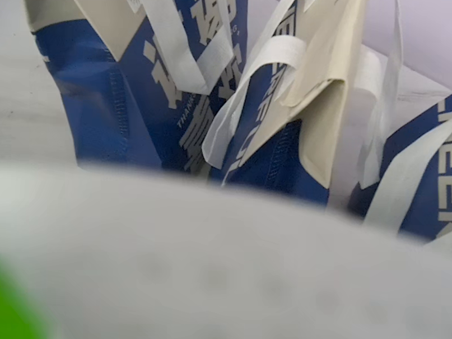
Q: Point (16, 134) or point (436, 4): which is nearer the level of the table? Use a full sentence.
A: The one that's lower is point (16, 134).
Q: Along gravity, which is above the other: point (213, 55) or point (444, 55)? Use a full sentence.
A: The one that's higher is point (213, 55).
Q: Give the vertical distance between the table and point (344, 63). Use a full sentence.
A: Measured up from the table, point (344, 63) is at 26.5 centimetres.
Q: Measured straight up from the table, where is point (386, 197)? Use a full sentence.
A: Measured up from the table, point (386, 197) is at 13.1 centimetres.
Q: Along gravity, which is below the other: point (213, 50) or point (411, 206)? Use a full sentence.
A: Of point (213, 50) and point (411, 206), point (213, 50) is lower.
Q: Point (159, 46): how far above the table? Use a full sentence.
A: Measured up from the table, point (159, 46) is at 16.6 centimetres.
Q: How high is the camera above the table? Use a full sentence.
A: The camera is 36.6 centimetres above the table.
